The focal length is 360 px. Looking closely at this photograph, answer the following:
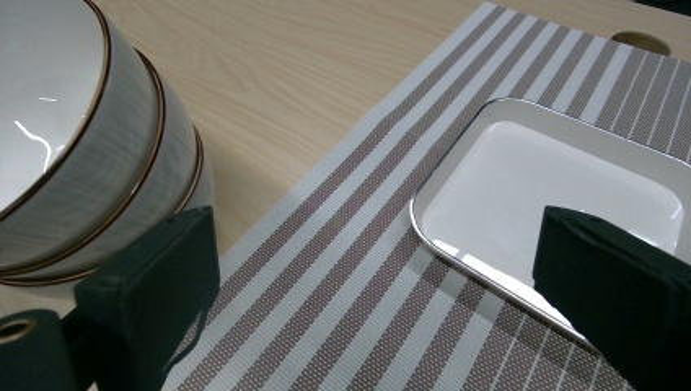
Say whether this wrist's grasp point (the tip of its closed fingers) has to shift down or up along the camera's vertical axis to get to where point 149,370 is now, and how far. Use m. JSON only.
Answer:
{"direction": "down", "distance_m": 0.024}

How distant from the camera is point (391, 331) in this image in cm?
19.0

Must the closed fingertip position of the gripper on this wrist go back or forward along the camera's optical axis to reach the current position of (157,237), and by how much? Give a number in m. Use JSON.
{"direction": "back", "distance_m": 0.043}

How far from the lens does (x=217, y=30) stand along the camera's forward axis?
1.221 feet

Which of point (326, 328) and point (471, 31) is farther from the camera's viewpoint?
point (471, 31)

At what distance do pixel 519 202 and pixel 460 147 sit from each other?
2.11 inches

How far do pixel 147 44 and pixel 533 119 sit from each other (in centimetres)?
37.1

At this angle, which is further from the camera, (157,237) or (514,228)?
(514,228)

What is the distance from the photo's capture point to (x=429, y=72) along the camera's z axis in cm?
32.0

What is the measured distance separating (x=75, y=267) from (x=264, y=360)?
0.097 meters

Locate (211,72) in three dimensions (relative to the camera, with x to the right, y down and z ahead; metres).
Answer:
(-0.125, -0.115, 0.330)

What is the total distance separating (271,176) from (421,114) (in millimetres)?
130

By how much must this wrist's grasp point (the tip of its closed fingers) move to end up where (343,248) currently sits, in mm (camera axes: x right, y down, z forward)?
(-10, 27, 108)

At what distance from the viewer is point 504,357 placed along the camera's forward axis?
7.13 inches

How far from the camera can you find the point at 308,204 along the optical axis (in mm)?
240

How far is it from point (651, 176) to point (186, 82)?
1.226ft

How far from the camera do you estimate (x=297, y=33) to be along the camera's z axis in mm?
363

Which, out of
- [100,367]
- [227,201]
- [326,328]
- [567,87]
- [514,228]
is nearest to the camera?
[100,367]

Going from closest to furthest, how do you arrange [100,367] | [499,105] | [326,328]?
[100,367] → [326,328] → [499,105]

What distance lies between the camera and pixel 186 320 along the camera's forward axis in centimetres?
7.3

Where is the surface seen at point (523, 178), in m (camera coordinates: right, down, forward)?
(0.125, -0.012, 0.246)

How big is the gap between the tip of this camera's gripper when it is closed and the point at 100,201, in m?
0.100

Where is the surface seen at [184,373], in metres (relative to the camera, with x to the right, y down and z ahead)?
(-0.082, 0.092, 0.181)

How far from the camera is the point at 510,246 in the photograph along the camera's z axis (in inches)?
8.50

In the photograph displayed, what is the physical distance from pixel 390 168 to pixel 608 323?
194mm

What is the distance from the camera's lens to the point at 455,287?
8.02 inches

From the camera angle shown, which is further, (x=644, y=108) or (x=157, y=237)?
(x=644, y=108)
